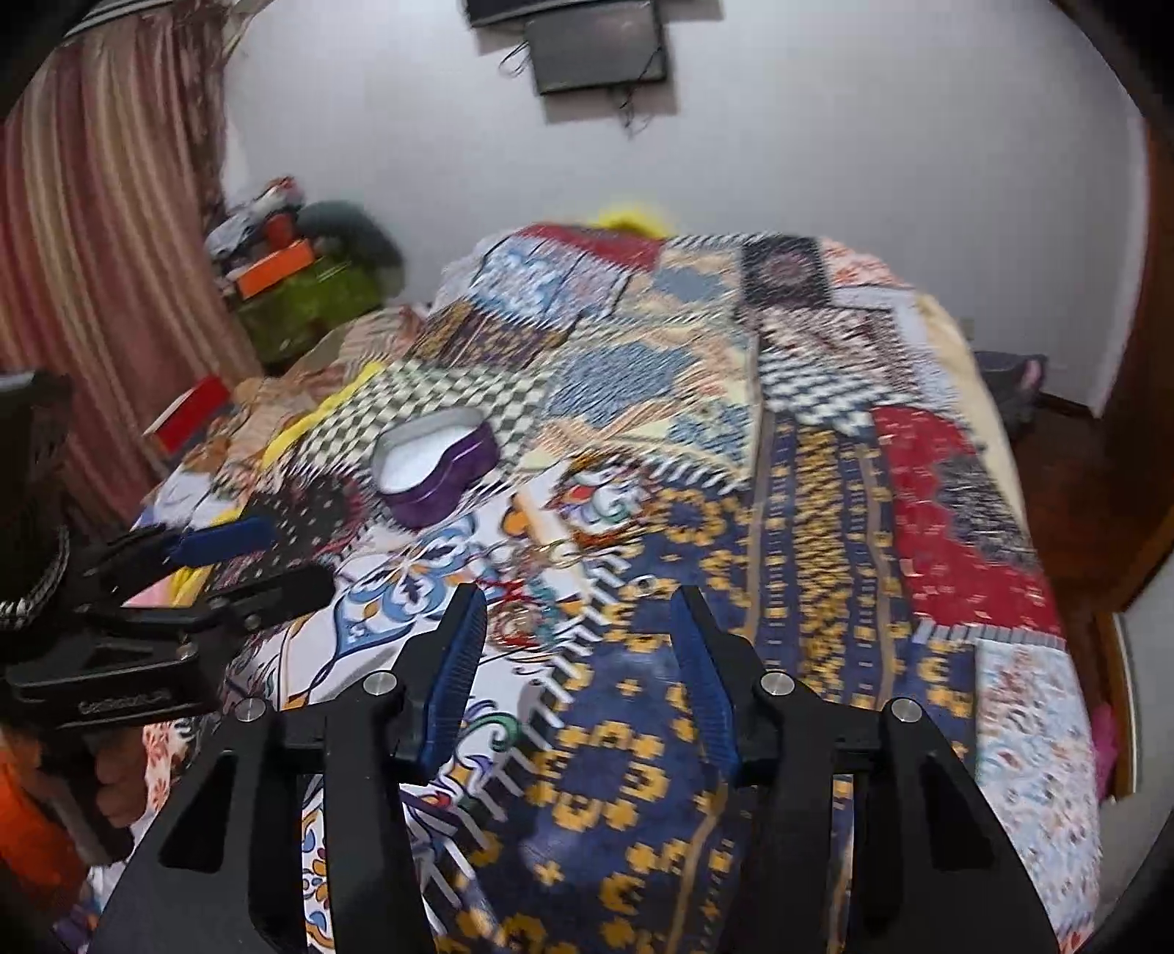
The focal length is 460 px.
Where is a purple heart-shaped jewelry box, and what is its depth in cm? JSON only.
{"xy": [417, 505], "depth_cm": 28.7}
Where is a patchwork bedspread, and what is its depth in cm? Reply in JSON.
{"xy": [735, 415], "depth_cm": 27.8}
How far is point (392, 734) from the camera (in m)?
0.066
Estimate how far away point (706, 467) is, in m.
0.251
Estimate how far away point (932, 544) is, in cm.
19.5
